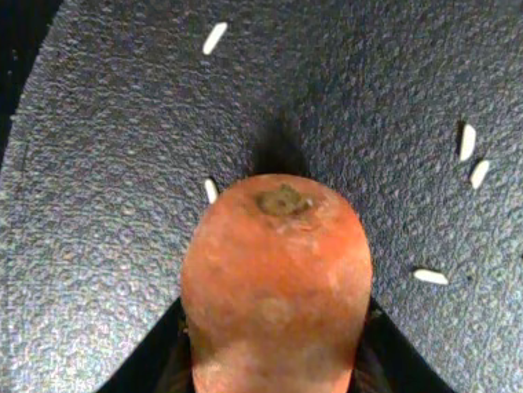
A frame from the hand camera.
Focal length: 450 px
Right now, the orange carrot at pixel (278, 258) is 2.9 centimeters from the gripper tips.
